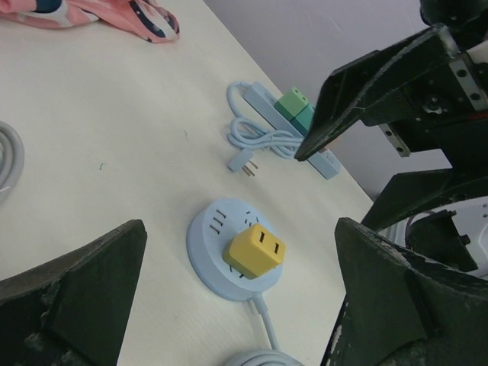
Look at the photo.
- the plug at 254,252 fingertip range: 15cm
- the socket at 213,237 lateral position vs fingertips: 3cm left
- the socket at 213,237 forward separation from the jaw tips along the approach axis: 8cm
